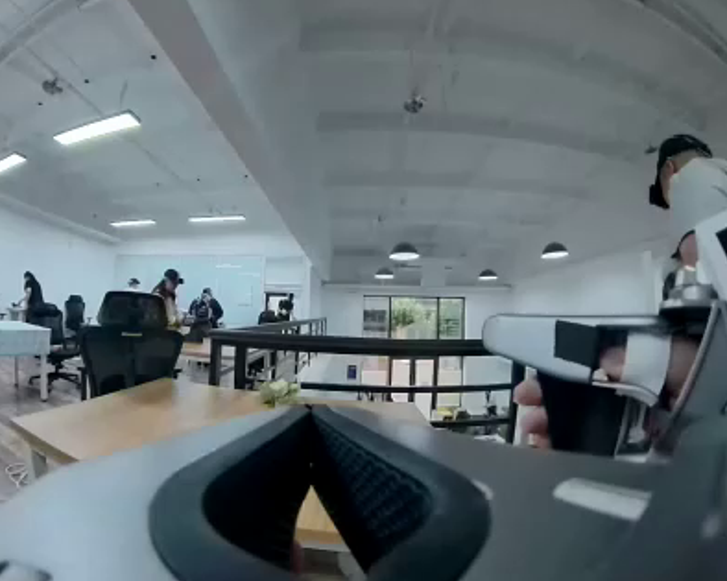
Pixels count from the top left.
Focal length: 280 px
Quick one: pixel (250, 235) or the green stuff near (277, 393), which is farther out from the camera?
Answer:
pixel (250, 235)
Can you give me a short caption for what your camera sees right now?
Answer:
A gripper's-eye view of a bright, white-ceilinged room with desks, office chairs, a dark railing and several people in caps.
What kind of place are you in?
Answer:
An open-plan office or workspace, beside a railing
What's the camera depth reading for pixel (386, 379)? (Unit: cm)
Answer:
903
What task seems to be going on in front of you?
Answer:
Someone seems to be operating a hand-held gripper near a wooden table with a small pale green item on it, but the exact task isn't clear.
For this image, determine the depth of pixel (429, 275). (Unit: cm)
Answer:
722
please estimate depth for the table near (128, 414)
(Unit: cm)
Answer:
69
